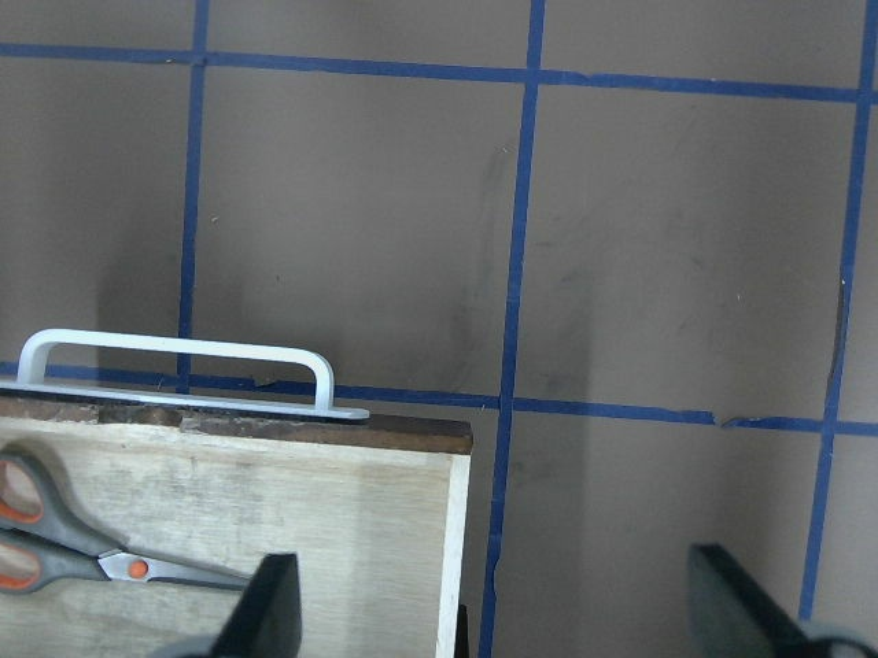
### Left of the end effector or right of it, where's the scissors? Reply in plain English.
To center on the scissors, the arm must translate left.

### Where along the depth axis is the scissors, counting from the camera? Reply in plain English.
The z-distance from the camera to the scissors is 0.359 meters.

